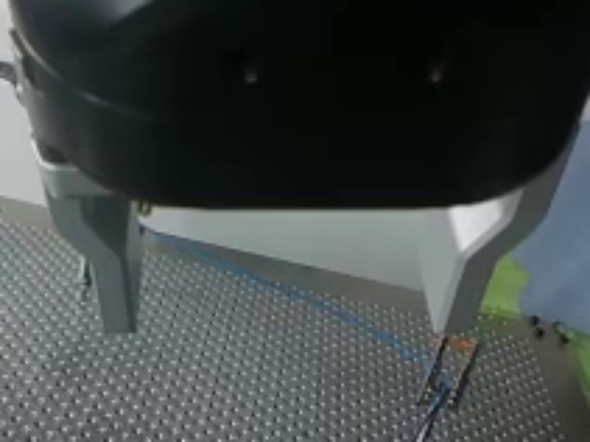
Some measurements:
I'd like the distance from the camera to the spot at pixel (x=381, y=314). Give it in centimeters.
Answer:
99.4 centimeters.
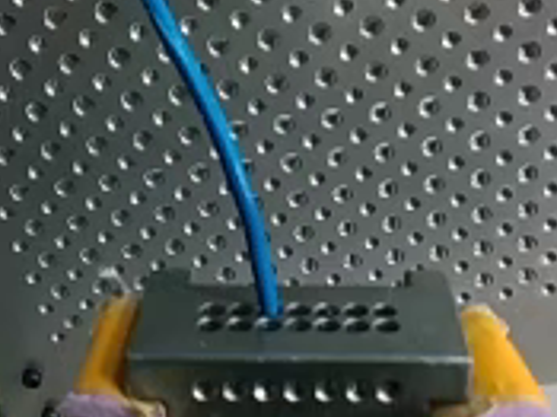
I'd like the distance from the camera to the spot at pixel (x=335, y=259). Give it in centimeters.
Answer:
42.9 centimeters.
